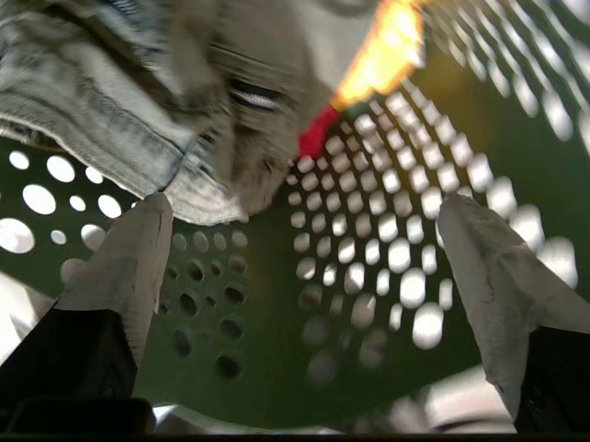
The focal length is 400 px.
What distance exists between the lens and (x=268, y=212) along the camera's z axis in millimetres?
375

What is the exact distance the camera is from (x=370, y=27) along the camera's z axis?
11.38 inches

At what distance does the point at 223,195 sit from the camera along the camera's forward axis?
0.293m

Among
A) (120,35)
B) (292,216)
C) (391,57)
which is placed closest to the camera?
(120,35)

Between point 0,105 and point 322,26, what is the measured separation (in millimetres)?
209

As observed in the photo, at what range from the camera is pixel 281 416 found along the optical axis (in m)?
0.255

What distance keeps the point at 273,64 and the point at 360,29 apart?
0.220 feet

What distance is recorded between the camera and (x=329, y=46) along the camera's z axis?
29.6 centimetres

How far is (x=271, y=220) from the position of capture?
370mm

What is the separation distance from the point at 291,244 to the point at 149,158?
0.149 meters

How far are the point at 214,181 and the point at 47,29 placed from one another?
13.7 centimetres

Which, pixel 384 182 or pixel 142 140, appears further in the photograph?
pixel 384 182

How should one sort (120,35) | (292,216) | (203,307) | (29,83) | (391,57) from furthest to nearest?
(292,216)
(391,57)
(203,307)
(120,35)
(29,83)

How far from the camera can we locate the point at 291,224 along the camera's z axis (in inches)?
14.47

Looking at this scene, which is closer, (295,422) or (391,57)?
(295,422)

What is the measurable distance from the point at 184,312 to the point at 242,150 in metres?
0.131

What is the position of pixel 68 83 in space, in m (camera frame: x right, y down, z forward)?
(-0.135, -0.082, 0.227)

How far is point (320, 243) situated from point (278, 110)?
11.7 cm

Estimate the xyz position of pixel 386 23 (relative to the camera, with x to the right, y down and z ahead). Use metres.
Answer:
(0.069, -0.148, 0.300)

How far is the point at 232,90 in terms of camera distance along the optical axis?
0.292 metres

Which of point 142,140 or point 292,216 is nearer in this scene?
point 142,140

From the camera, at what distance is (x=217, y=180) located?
280 millimetres

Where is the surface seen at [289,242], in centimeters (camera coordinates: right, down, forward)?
(-0.5, 1.9, 35.6)
